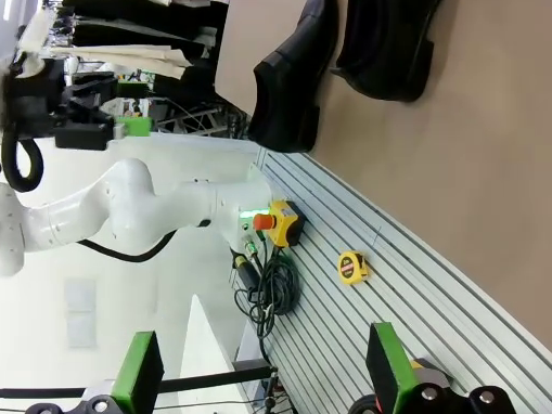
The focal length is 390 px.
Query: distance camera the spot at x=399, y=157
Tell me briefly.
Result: I'd say 0.436 m.
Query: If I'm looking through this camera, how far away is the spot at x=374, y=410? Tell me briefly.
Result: That's 0.593 m.
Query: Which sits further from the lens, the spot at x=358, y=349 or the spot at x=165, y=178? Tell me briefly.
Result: It would be the spot at x=165, y=178.
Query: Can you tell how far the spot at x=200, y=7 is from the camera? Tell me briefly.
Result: The spot at x=200, y=7 sits about 1.684 m away.
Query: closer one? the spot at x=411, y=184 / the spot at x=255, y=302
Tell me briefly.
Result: The spot at x=411, y=184, I think.
